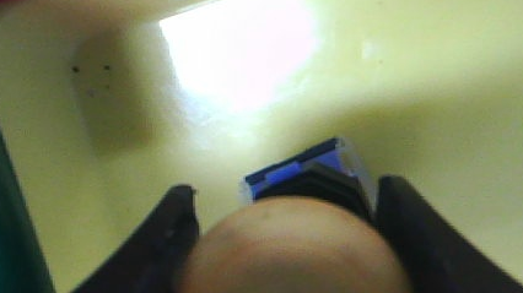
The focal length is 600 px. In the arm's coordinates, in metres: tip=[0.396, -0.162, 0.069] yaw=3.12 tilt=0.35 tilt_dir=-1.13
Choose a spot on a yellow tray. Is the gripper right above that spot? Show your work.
Yellow tray: pixel (467, 16)
Where the gripper would land: (293, 228)
Offset right in the image ≈ 0.040 m
Offset up in the image ≈ 0.042 m
Image right, in the arm's axes = (cos(yaw), sin(yaw)) = (cos(3.12), sin(3.12)) = (-1.000, 0.022)
Image up, in the arm's axes = (-sin(yaw), cos(yaw)) = (-0.022, -1.000)
Move = offset right * image right + offset up * image up = 0.040 * (-1.000, 0.022) + 0.042 * (-0.022, -1.000) = (-0.041, -0.041) m
Goal = tip + move = (0.396, -0.162) + (-0.041, -0.041) = (0.355, -0.203) m
Length of the move = sqrt((-0.041)^2 + (-0.041)^2) = 0.058 m
Lined up (within 0.02 m)? 0.058 >= 0.02, so no
